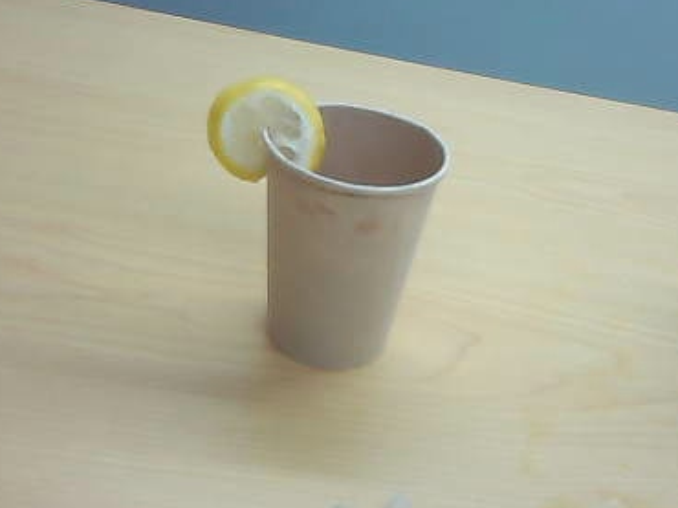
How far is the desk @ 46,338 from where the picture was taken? 34.8cm
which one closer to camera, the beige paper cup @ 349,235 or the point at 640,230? the beige paper cup @ 349,235
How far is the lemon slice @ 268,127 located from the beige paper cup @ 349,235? 5.4cm
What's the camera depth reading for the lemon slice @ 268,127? 32.2cm
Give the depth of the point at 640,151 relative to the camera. 61.1cm
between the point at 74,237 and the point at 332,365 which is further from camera the point at 74,237
